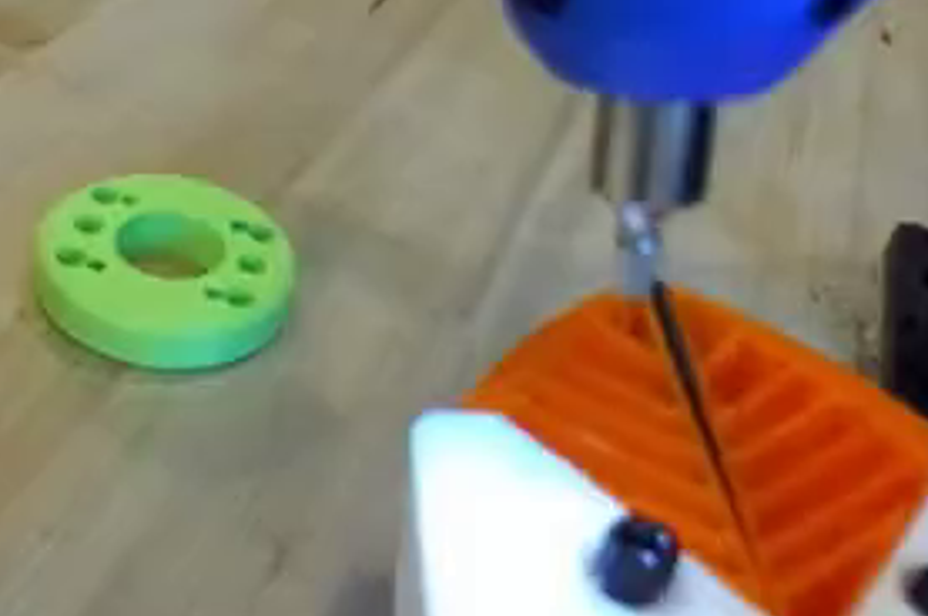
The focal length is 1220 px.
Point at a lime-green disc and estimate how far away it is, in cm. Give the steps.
Position in the image: (162, 256)
Opposite edges: (38, 272), (293, 272)
Size in pixels = 293 − 38 = 255 px
Physical size ≈ 8.5 cm
Depth = focal length × physical size ÷ size in pixels = 1220 × 8.5 ÷ 255 = 40.7 cm
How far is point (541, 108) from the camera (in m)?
0.595
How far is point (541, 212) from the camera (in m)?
0.521
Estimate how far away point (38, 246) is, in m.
0.404
